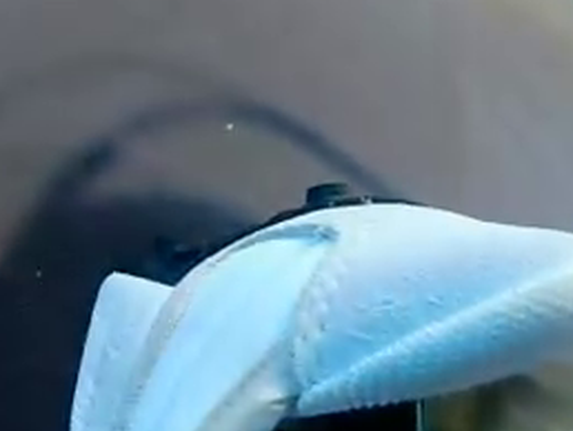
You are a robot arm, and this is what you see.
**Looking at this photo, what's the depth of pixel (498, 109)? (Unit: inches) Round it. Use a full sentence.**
Pixel (498, 109) appears at a camera distance of 10 in.

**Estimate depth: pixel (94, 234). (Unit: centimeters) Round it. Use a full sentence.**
The estimated depth of pixel (94, 234) from the camera is 13 cm.

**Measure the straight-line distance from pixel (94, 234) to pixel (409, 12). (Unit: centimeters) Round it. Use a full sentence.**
The estimated distance from pixel (409, 12) to pixel (94, 234) is 19 cm.

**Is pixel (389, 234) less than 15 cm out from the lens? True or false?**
true

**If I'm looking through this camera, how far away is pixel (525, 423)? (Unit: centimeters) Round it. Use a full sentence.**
In camera coordinates, pixel (525, 423) has a depth of 6 cm.

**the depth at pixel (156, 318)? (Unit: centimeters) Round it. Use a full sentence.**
Pixel (156, 318) is at a depth of 10 cm.

